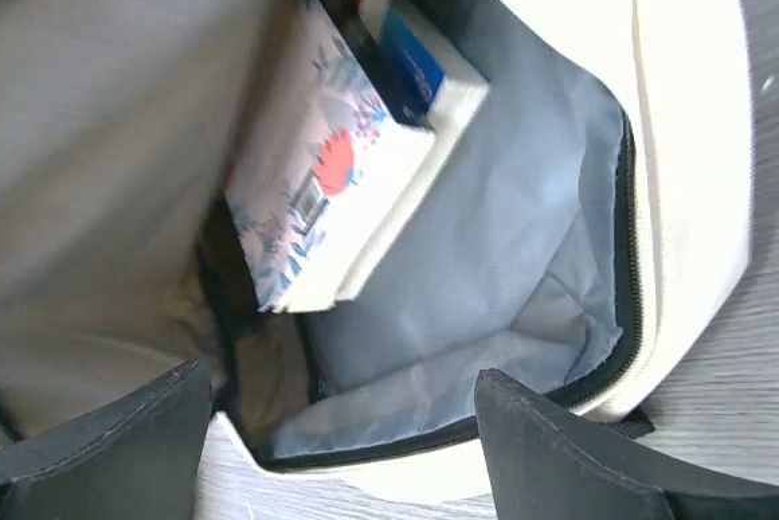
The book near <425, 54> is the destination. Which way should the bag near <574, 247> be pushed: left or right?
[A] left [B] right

A

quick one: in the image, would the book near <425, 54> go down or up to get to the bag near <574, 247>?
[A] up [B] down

B

